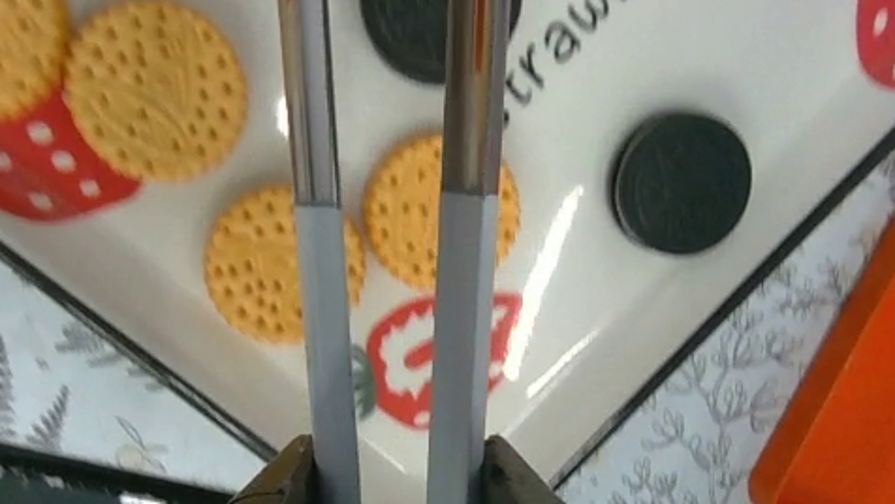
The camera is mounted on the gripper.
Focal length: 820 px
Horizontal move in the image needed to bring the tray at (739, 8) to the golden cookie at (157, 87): left.
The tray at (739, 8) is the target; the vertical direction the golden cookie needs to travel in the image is up.
